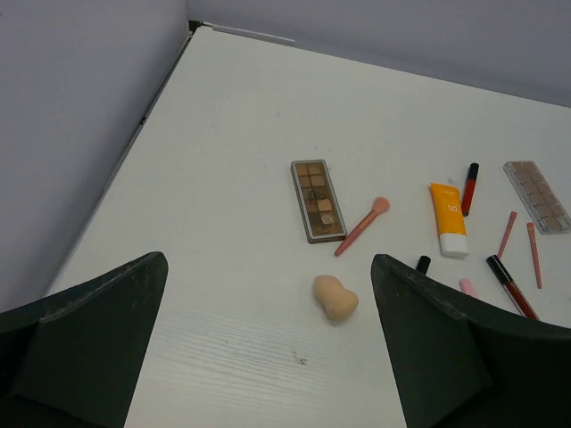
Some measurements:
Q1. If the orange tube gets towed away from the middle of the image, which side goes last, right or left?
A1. left

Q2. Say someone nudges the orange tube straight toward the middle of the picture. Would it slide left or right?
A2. left

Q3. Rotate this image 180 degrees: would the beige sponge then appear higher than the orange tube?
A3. yes

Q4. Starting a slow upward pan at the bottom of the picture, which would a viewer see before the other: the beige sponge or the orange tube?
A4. the beige sponge

